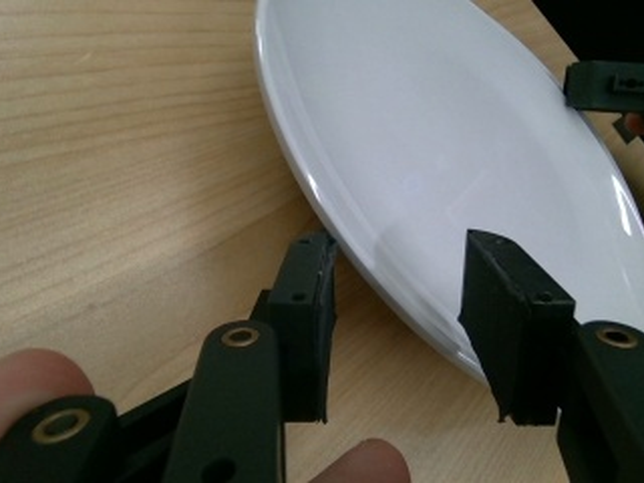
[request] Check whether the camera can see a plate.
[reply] Yep
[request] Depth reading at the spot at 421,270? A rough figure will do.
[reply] 13 centimetres
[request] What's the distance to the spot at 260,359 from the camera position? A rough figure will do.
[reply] 6 centimetres
